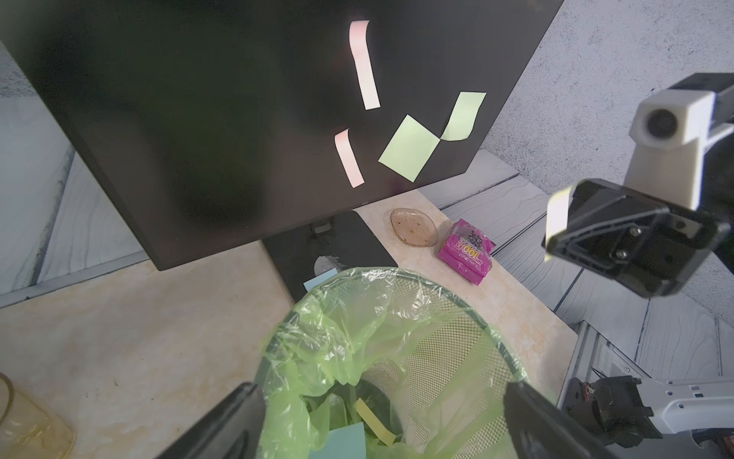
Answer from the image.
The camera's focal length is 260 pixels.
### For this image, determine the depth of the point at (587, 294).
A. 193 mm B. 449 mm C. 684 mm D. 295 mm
C

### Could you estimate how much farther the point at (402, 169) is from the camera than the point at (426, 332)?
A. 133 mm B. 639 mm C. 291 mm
A

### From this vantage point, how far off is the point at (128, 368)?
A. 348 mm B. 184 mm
A

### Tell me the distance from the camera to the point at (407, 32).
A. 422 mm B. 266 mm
B

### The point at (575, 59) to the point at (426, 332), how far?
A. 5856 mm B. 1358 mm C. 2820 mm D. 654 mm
D

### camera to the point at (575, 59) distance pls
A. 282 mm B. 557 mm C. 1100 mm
B

